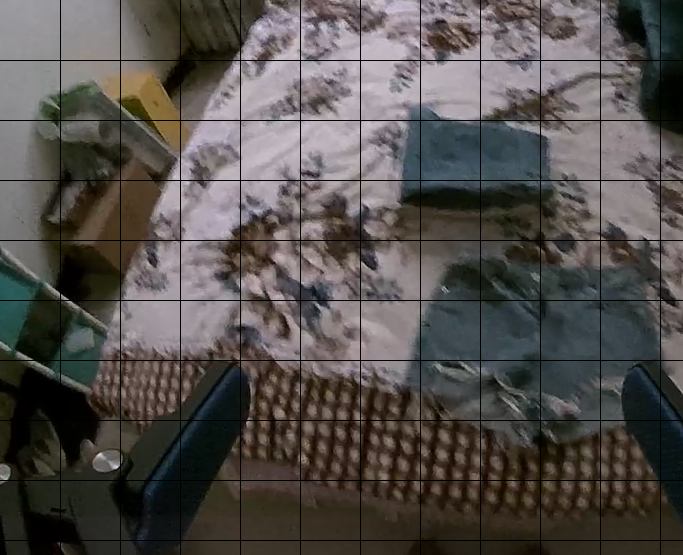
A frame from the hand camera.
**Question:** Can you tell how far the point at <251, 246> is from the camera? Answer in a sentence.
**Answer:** It's about 99.0 cm away.

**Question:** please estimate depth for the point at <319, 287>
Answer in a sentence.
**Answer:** It's 90.6 cm away.

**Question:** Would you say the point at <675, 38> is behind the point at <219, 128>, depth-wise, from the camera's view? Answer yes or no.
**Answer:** no

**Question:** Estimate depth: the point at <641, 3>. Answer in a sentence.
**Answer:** That's 97.7 cm.

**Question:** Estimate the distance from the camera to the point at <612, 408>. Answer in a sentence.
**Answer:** Its depth is about 67.1 cm.

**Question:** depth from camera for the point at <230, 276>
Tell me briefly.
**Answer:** About 97.1 cm from the camera.

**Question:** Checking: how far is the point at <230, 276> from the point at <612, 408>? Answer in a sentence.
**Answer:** It's about 76.4 cm.

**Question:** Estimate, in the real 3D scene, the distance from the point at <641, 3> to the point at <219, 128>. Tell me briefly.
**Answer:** roughly 125.2 cm

